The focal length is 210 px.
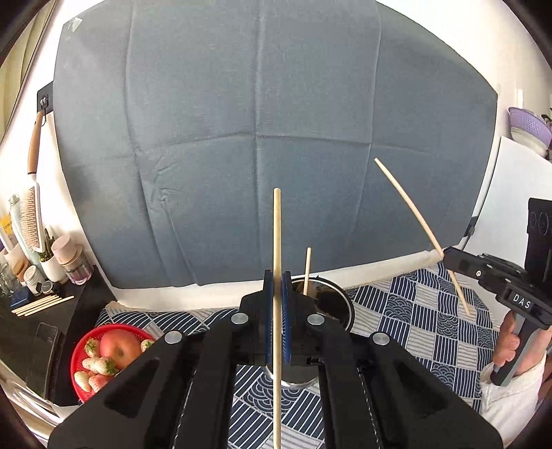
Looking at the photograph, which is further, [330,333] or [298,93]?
[298,93]

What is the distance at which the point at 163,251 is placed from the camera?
14.81 inches

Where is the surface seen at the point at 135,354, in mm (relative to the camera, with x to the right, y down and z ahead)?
(-204, 189, 216)

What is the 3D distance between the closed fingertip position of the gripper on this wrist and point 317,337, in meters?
0.061

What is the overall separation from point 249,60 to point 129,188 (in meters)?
0.281

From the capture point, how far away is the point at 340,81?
0.897ft

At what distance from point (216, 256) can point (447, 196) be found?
0.631 meters

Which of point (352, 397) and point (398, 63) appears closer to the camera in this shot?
point (352, 397)

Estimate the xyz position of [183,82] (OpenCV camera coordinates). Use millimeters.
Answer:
(-131, -204, 233)

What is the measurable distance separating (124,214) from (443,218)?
81.4 centimetres

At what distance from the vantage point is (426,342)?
1.039ft

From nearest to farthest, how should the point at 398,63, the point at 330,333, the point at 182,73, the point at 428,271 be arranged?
the point at 330,333 < the point at 182,73 < the point at 398,63 < the point at 428,271

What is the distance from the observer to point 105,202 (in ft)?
0.977

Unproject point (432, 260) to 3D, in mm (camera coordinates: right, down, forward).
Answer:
(508, 114, 541)

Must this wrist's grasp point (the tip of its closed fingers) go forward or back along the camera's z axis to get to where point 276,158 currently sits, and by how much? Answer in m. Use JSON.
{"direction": "forward", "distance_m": 0.194}

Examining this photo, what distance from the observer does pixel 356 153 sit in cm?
34.4

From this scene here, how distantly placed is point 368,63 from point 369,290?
478mm

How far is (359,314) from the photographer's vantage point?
39.5 cm

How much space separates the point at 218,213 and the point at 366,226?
312 mm

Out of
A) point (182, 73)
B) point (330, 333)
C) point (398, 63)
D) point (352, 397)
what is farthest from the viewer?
point (398, 63)

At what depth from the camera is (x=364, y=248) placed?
19.02 inches

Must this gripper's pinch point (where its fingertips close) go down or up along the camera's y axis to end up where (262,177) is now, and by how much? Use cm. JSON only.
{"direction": "up", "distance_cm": 11.1}

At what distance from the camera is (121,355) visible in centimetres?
20.1

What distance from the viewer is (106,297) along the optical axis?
0.379m

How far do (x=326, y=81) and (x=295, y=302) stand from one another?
323 millimetres

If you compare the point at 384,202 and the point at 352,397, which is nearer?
the point at 352,397

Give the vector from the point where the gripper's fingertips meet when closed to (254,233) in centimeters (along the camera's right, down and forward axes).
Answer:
(-3.8, -1.8, 26.4)
